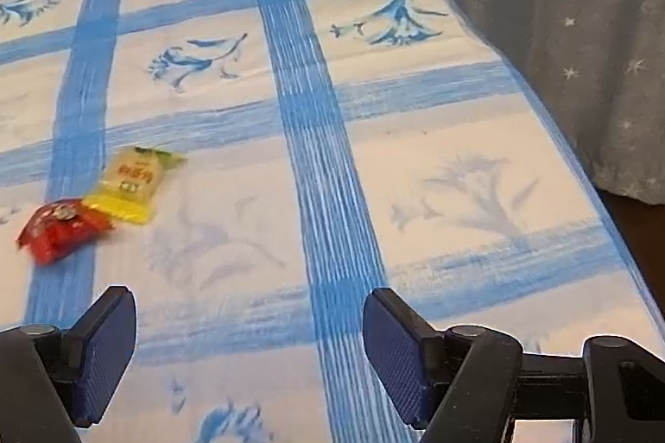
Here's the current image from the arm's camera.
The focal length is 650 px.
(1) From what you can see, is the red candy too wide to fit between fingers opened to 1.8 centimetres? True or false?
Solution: true
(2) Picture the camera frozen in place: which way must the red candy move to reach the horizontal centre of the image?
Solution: right
